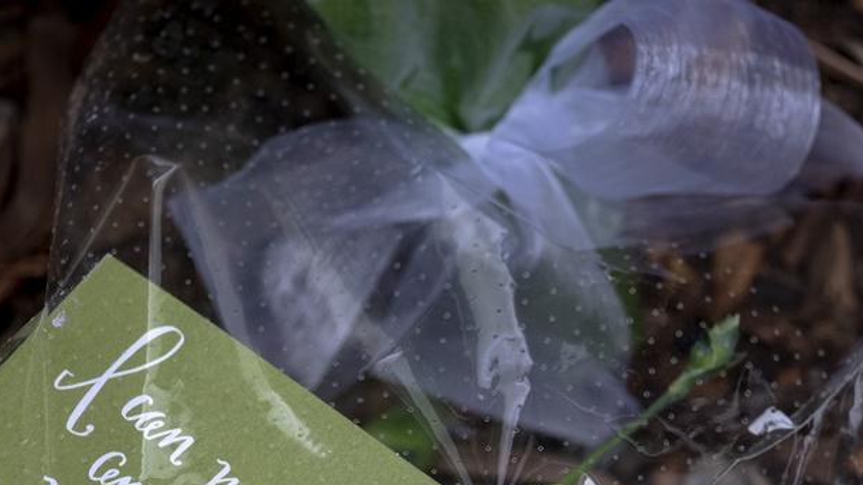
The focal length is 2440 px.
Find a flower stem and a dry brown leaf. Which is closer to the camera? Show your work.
Flower stem: pixel (676, 389), depth ≈ 56.1 cm
Dry brown leaf: pixel (40, 135), depth ≈ 71.7 cm
Compare the depths: 56.1 < 71.7
Answer: flower stem
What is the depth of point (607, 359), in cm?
56.7
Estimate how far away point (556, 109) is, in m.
0.602
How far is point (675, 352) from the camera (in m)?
0.577
